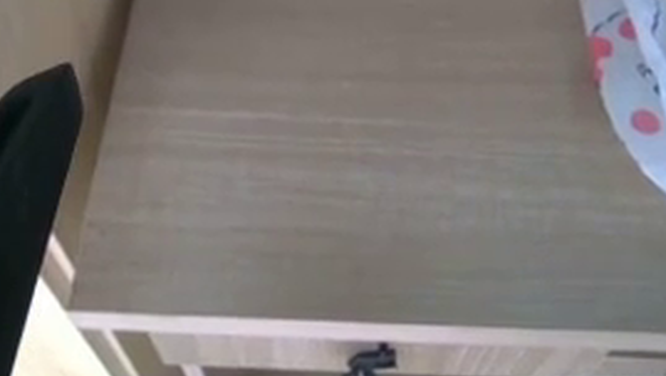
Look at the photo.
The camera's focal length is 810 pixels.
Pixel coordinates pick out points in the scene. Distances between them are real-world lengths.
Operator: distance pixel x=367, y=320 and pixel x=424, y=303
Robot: about 3.1 centimetres
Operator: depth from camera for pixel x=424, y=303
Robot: about 43.5 centimetres
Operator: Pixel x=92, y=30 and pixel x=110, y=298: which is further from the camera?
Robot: pixel x=92, y=30
